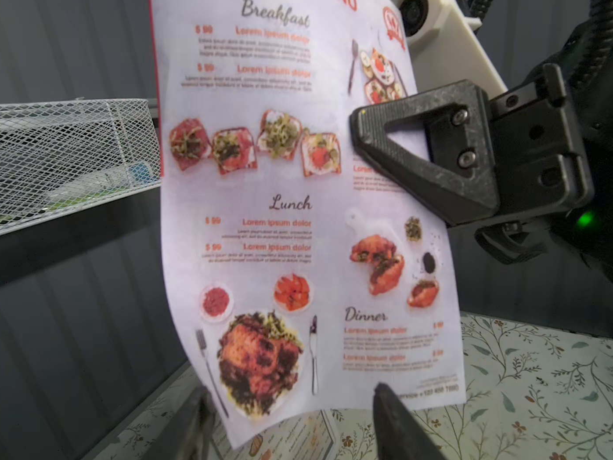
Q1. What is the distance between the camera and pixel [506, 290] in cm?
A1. About 64.1 centimetres

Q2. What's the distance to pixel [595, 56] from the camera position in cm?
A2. About 14.6 centimetres

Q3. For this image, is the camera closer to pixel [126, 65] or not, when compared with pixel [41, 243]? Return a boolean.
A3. False

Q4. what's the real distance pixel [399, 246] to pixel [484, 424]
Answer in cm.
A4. About 42.1 centimetres

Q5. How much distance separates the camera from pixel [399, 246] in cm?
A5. About 13.8 centimetres

